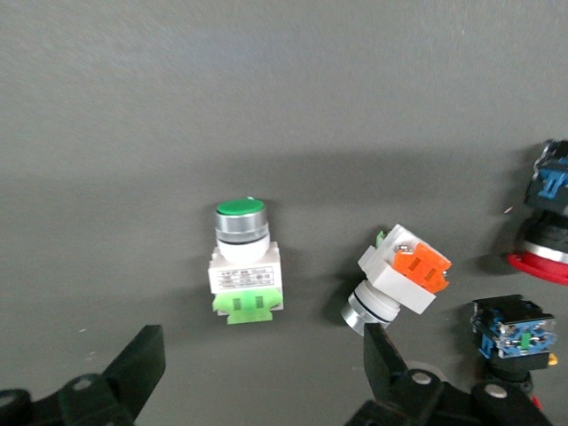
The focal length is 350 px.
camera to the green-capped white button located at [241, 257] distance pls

~17.8 centimeters.

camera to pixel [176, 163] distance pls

~18.5 centimeters.

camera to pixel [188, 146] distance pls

~18.3 centimeters.

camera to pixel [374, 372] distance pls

~13.0 centimeters.

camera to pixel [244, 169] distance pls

~18.9 centimeters.

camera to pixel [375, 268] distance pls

~19.0 centimeters.

